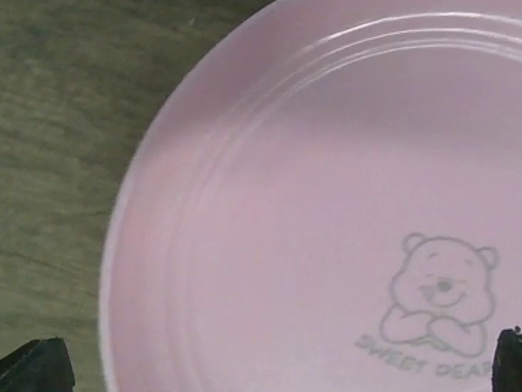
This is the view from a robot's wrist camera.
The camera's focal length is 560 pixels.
If the gripper were to line up with the pink plate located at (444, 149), would it shift left or right?
Answer:
Right
How far is the pink plate in front of your fingers, counting only the direction they point, in cm?
Answer:
8.7 centimetres
